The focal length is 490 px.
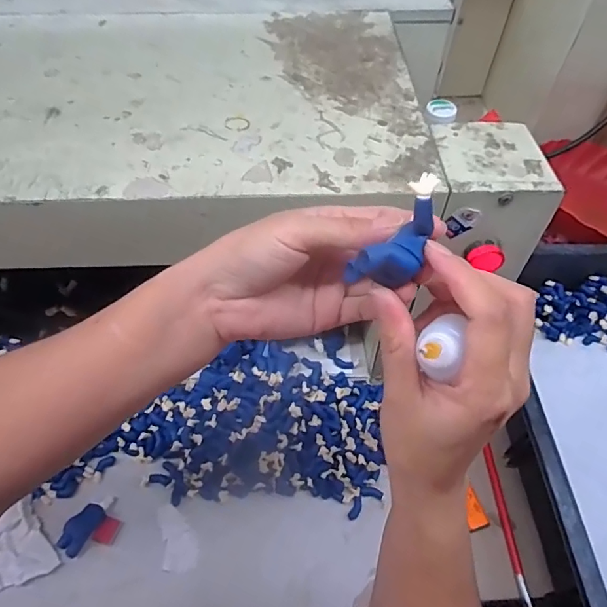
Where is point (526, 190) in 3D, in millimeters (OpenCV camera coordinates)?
(157, -79, 345)

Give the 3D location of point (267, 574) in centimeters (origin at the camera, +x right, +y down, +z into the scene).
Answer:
(-3.3, 24.6, 44.2)

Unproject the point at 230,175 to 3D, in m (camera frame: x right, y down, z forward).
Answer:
(-0.052, -0.091, 0.348)

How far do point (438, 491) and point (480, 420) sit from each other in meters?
0.052

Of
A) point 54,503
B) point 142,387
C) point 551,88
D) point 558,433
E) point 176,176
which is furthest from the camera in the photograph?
point 551,88

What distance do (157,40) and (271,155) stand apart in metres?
0.213

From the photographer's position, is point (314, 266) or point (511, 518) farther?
point (511, 518)

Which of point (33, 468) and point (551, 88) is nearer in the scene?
point (33, 468)

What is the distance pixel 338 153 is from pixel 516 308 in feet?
0.663

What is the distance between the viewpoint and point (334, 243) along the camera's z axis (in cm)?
23.5

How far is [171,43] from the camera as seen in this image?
465 mm

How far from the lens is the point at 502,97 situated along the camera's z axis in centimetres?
85.6

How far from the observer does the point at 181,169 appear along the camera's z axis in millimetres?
354

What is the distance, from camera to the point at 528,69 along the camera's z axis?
776 millimetres

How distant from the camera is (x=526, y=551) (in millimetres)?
454

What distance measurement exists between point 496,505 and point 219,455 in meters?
0.278

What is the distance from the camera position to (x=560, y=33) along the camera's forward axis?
0.676 m

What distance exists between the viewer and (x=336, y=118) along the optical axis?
391 mm

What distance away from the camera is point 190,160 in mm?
359

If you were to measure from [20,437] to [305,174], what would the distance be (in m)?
0.243

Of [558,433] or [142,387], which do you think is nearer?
[142,387]

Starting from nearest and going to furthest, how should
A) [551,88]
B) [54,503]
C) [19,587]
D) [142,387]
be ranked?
1. [142,387]
2. [19,587]
3. [54,503]
4. [551,88]

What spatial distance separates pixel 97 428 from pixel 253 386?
0.252 meters
